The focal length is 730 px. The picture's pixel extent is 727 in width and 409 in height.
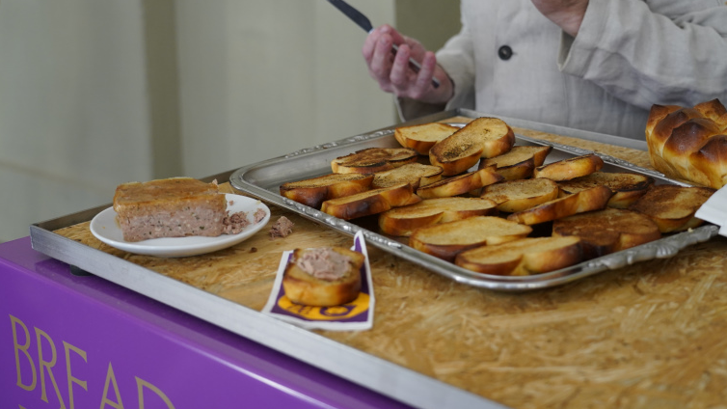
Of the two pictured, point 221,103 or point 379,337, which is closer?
point 379,337

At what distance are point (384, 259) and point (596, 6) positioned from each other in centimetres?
75

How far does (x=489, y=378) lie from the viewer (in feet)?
2.19

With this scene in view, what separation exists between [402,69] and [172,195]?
780 millimetres

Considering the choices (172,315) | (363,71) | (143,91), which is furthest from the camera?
(143,91)

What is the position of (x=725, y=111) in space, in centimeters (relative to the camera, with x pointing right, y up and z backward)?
(60, 16, -123)

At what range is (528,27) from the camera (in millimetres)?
1732

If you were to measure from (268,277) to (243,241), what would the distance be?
13 cm

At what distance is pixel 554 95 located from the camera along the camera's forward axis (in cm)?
175

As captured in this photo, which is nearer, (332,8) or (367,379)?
(367,379)

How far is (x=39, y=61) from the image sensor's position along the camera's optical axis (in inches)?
152

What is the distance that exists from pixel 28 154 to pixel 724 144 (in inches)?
152

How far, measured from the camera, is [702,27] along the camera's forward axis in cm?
149

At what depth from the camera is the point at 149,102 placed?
11.4 feet

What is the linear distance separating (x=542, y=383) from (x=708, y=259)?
15.8 inches

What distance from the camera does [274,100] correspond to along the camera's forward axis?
10.9 ft

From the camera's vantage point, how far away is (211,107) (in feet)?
11.8

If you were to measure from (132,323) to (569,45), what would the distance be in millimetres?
1028

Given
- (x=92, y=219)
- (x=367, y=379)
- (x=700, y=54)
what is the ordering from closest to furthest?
(x=367, y=379) → (x=92, y=219) → (x=700, y=54)

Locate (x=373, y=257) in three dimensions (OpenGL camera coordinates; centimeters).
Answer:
(1, -7, -95)

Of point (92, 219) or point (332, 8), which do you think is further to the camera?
point (332, 8)

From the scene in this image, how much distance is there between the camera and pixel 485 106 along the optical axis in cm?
189

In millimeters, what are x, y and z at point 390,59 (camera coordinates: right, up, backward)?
(60, 327, -1652)
